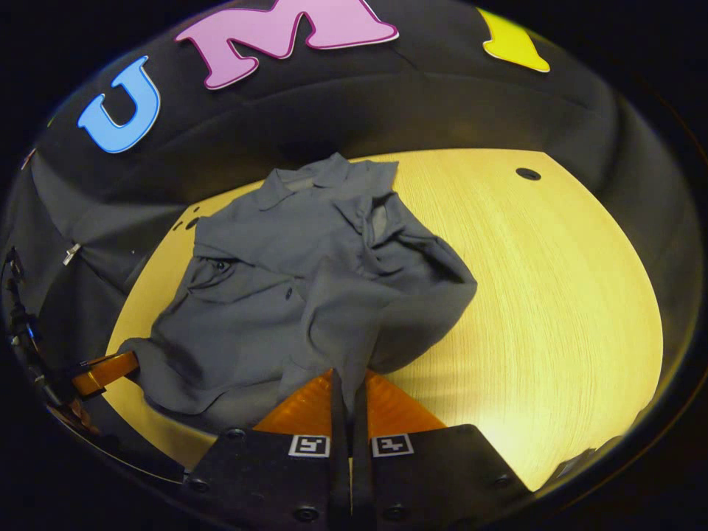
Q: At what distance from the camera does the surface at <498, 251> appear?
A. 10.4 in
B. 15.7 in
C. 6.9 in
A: A.
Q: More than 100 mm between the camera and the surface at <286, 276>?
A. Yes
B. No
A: A.
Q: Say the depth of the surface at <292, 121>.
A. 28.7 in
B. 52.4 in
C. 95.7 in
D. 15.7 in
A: D.
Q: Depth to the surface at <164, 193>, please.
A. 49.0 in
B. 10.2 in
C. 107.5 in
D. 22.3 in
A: D.
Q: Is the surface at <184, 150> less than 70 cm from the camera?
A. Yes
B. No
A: A.
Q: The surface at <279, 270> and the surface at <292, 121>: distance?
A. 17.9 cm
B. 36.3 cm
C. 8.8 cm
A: B.
